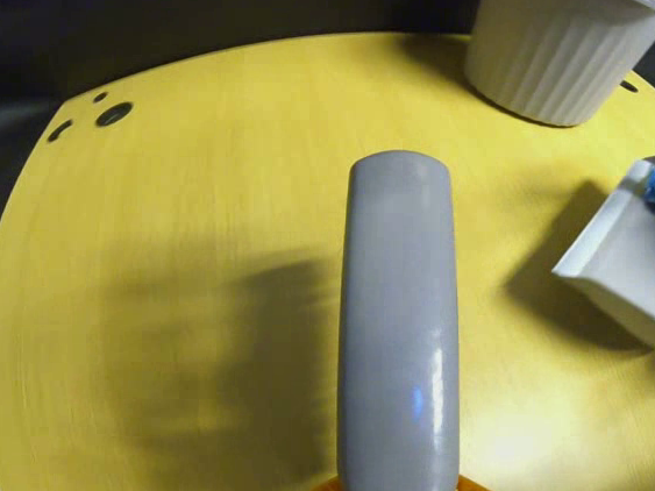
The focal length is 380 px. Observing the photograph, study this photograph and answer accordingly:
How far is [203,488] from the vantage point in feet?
0.511

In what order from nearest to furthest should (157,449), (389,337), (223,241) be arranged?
(389,337), (157,449), (223,241)

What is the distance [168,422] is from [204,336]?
0.203ft

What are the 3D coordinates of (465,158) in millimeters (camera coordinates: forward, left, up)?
(280, -108, 83)

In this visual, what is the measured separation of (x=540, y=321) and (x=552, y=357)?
1.09 inches

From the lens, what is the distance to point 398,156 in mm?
138

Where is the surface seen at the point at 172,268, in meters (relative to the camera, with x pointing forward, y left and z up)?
(0.232, 0.103, -0.013)

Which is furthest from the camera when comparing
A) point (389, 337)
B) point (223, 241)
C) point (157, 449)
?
point (223, 241)

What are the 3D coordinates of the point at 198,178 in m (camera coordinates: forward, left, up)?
(0.274, 0.101, 0.061)

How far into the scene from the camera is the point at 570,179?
10.69 inches

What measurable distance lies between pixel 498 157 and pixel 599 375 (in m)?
0.211

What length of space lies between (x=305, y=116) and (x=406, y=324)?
10.31 inches

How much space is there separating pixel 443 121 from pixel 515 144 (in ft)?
0.226

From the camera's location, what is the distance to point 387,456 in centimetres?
8.6

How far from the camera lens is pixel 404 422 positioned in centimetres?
9.0

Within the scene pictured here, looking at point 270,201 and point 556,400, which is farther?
point 270,201

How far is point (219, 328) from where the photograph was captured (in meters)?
0.208

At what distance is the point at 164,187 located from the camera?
0.892ft

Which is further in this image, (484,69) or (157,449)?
(484,69)

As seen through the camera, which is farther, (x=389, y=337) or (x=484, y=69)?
(x=484, y=69)

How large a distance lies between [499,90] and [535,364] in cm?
29.9

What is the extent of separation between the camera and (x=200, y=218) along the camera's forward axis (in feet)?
0.829

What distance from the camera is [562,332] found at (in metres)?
0.196
